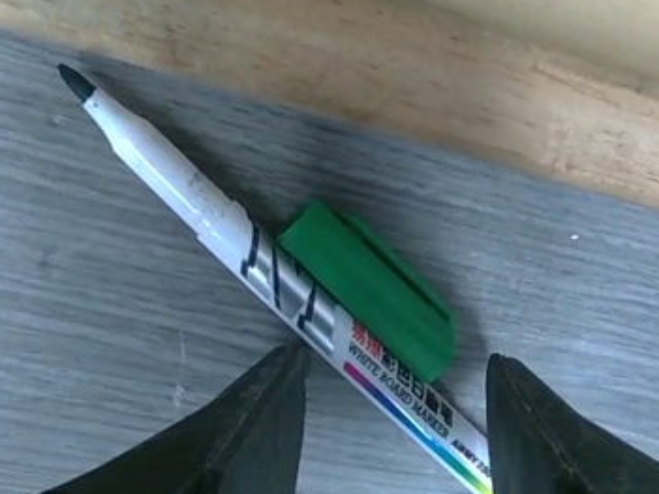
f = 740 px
Less than 20 centimeters between the lens and pixel (70, 109)?
Yes.

Measure the uncapped pen seen at (177, 179) to the green cap seen at (365, 288), straight line. Answer in cm. Round it. Digits only.
4

How much greater is the camera distance to pixel (316, 479) than to the uncapped pen seen at (177, 179), in cm? Round it. Digits only.
2

Give me the direct distance from pixel (592, 252) to pixel (271, 250). Answer in cm. Round it. Digits only.
7

How far into the scene is pixel (592, 252), counting from the camera, in cm? Round it. Digits only.
15

what is distance of the green cap seen at (365, 288) to the camera
Answer in cm. Round it. Digits only.
14

